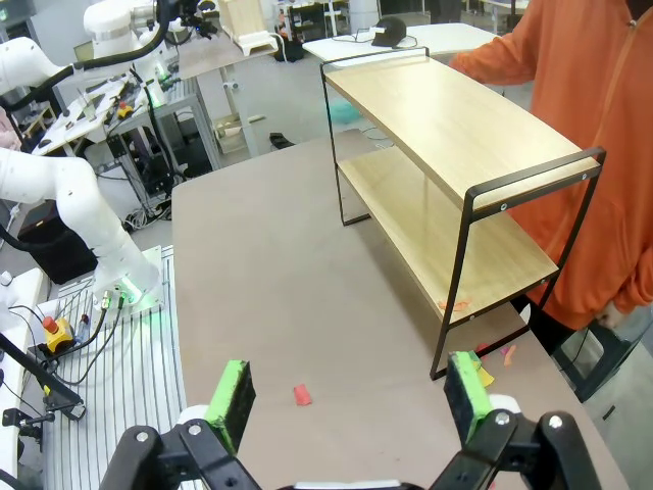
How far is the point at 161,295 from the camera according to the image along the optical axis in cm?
92.6

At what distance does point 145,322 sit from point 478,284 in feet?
2.630

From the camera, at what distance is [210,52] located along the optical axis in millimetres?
2014

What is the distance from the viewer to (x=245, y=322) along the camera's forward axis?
2.182ft

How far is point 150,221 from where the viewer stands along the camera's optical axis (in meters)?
2.406

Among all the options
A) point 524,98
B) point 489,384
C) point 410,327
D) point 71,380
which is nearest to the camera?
point 489,384

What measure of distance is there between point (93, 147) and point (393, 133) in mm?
2412

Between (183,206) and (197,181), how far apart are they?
0.380ft

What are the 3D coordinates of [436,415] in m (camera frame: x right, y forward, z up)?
(0.167, 0.496, -0.243)

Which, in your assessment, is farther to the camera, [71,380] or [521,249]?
[71,380]

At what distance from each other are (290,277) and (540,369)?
19.48 inches

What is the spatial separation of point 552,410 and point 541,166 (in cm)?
39.5

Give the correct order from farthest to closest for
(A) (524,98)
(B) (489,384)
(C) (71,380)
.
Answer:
(A) (524,98) → (C) (71,380) → (B) (489,384)

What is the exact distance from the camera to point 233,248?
807mm

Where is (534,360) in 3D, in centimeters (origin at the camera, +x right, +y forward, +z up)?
(34.8, 52.5, -17.9)

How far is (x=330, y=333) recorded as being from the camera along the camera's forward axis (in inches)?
24.67

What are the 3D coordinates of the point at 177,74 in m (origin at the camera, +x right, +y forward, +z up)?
(-1.110, 2.382, 1.348)

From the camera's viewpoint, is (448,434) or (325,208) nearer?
(448,434)

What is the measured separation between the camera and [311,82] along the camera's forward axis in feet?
12.434

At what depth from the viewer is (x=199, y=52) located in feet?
6.816

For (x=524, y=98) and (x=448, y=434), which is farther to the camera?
(x=524, y=98)

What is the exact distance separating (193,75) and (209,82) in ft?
7.083

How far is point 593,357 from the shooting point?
120.7 cm
